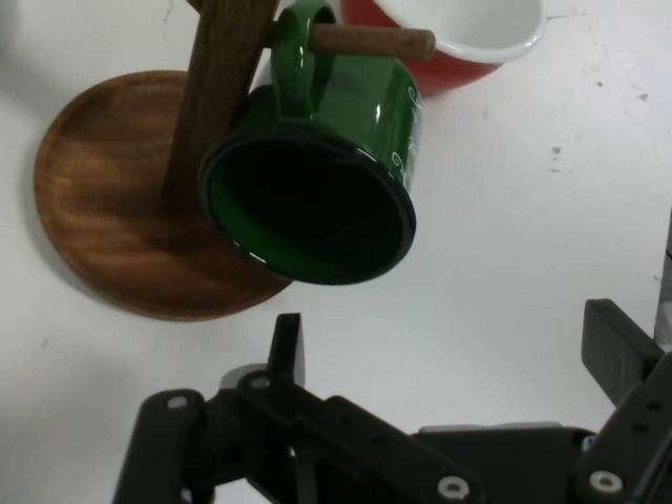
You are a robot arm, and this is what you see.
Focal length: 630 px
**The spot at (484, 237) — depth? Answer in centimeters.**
41.5 centimeters.

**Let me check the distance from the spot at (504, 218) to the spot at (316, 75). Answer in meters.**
0.215 meters.

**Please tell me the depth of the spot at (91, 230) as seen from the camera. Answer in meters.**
0.310 meters.

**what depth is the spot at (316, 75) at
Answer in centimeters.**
25.7 centimeters.

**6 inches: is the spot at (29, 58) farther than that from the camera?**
Yep.

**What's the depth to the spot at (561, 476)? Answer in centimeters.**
10.2 centimeters.

